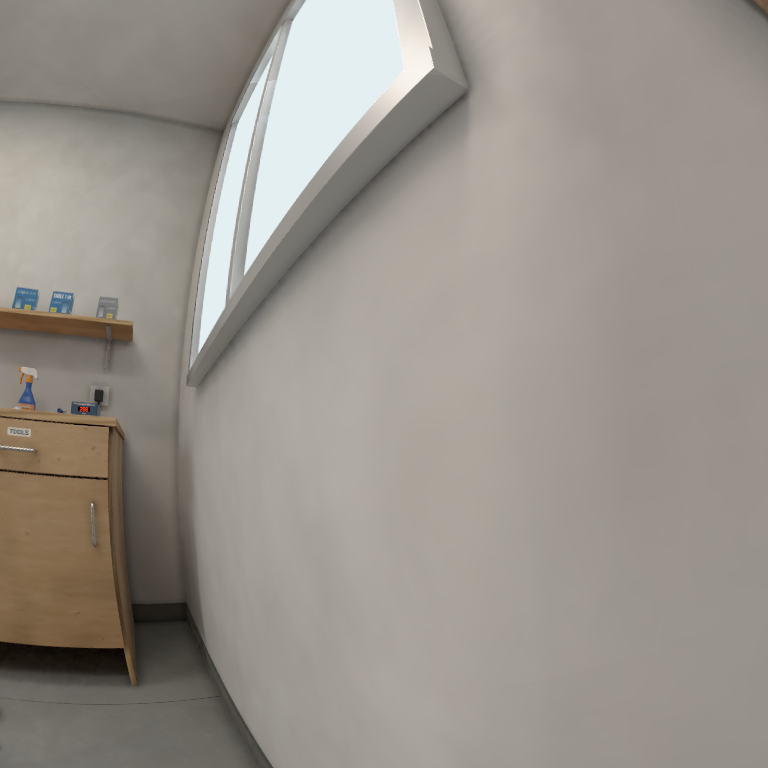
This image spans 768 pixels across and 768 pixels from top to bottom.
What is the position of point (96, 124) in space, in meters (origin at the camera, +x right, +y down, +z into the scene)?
(-1.660, -1.498, 1.504)

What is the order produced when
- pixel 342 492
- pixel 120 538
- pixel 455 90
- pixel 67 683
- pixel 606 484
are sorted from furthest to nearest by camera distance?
1. pixel 120 538
2. pixel 67 683
3. pixel 342 492
4. pixel 455 90
5. pixel 606 484

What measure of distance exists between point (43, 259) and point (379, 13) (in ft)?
6.140

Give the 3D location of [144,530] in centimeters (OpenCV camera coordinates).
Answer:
(-104.0, 63.6, 142.0)

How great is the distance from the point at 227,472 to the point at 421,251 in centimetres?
59.7

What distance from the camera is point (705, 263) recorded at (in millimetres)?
113

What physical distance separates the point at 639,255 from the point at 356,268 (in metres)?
0.245

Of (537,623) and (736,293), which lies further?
(537,623)

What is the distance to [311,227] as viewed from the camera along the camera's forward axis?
40.3 centimetres

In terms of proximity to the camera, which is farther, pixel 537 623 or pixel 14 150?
pixel 14 150

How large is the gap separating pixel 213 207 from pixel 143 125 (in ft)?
4.193

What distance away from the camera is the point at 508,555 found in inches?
7.16

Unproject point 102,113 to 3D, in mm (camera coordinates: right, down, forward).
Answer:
(-1663, -1598, 1526)

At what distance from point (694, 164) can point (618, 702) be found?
23.5 centimetres

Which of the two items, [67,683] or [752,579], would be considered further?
[67,683]

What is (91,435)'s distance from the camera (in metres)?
0.912

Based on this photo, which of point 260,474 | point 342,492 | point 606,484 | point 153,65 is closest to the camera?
point 606,484

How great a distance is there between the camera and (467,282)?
225 mm

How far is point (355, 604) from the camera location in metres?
0.295

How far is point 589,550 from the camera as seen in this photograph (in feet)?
0.479

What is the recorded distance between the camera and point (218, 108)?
178.3 centimetres

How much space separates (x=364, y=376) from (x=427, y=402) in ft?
0.261

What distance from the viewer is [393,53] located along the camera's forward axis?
31.4cm
